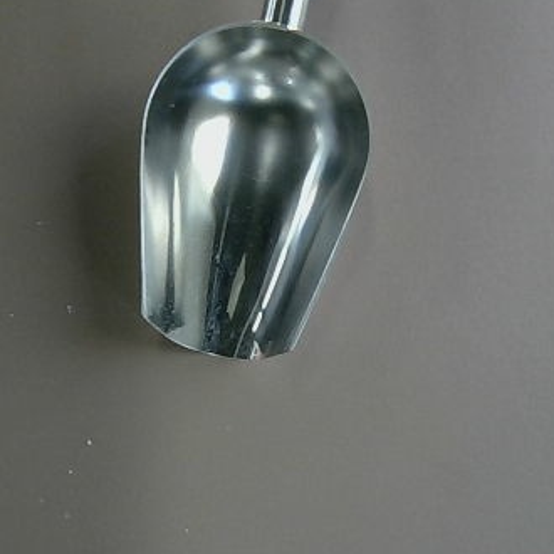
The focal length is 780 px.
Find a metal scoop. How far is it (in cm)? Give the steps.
Position in the image: (254, 140)
Opposite edges: (145, 121), (366, 121)
Span in pixels = 366 - 145 = 221 px
Physical span ~ 9.3 cm
Distance from the camera = focal length * physical span / span in pixels = 780 * 9.3 / 221 = 32.8 cm
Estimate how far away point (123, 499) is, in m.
0.36
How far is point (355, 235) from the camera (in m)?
0.36
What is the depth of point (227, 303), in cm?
34.5
